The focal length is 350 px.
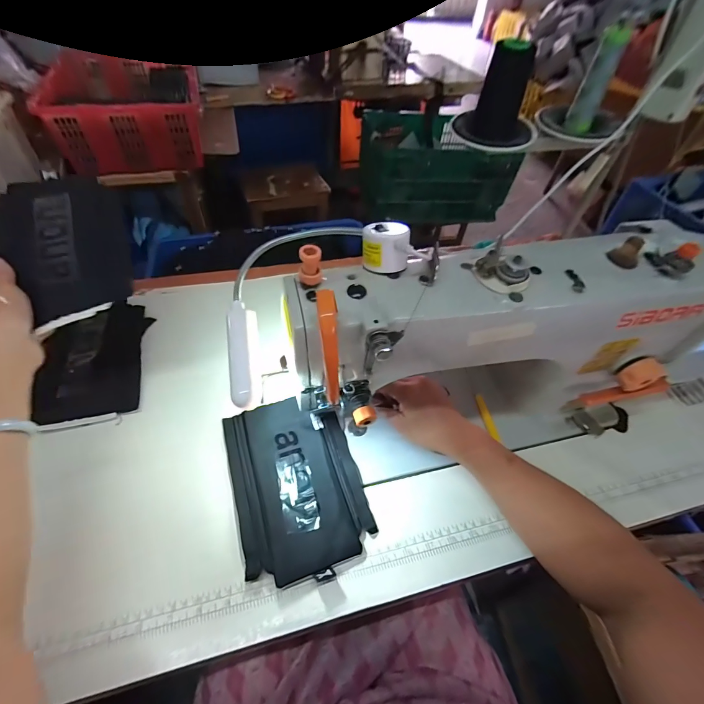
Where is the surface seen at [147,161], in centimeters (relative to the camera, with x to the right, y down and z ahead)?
(-53.5, -50.0, 91.6)

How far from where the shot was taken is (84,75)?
1043mm

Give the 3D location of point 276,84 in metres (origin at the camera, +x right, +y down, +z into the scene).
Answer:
(-0.304, -1.080, 1.410)

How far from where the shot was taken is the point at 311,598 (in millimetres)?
339

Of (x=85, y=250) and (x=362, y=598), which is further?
(x=85, y=250)

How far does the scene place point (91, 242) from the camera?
403 mm

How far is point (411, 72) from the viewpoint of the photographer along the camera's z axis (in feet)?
5.507

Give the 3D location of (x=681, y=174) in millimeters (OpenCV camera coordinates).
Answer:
(1511, -813, 1606)

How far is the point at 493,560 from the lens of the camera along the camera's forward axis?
36.7cm

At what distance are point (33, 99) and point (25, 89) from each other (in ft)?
0.237

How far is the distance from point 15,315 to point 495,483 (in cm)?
50.9

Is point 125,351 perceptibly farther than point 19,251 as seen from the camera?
Yes

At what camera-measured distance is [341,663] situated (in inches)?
16.15

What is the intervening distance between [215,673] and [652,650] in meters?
0.428

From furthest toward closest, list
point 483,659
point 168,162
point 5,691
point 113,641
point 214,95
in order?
point 214,95 > point 168,162 > point 483,659 > point 113,641 > point 5,691

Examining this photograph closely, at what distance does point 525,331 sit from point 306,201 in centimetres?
115.3

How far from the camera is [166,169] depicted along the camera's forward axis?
0.941 m

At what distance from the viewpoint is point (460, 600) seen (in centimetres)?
48.6

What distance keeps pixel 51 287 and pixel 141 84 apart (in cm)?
118.2

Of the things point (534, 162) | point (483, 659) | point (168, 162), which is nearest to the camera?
point (483, 659)

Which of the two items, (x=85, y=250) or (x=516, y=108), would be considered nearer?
(x=85, y=250)

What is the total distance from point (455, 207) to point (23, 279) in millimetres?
1479

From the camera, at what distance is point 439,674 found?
1.393 feet
